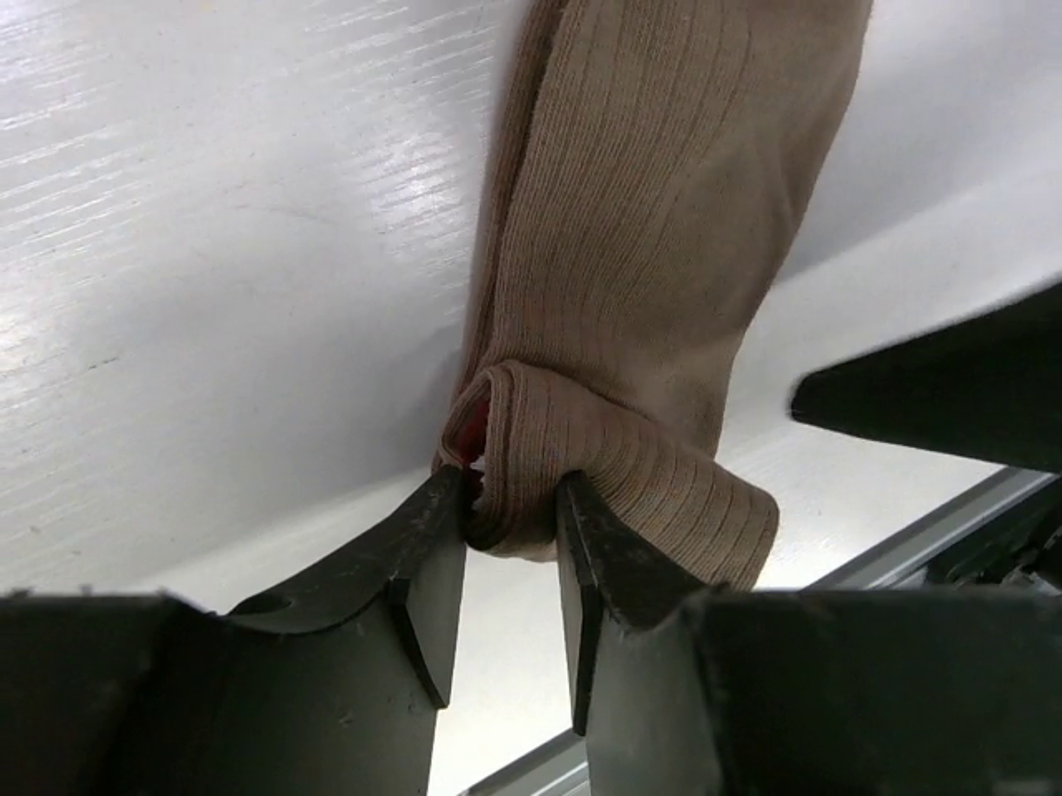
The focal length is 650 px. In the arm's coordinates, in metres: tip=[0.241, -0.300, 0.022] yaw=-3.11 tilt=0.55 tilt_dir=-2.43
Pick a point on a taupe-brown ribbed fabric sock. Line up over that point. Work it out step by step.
Taupe-brown ribbed fabric sock: pixel (669, 125)
Where the gripper would land: (510, 478)
Gap right in the picture ~ 0.040 m
Gap up in the picture ~ 0.072 m
Picture right, in the arm's axes = (cos(yaw), sin(yaw)) = (cos(-3.11), sin(-3.11)) = (-1.000, -0.032)
Picture up, in the arm's axes = (-sin(yaw), cos(yaw)) = (0.032, -1.000)
Move = gap right * picture right + gap up * picture up = 0.040 * (-1.000, -0.032) + 0.072 * (0.032, -1.000) = (-0.038, -0.073) m
New position = tip + move = (0.241, -0.300) + (-0.038, -0.073) = (0.203, -0.373) m
Distance to move = sqrt((-0.038)**2 + (-0.073)**2) = 0.082 m
Lined up to begin with (within 0.02 m)? 0.082 >= 0.02, so no
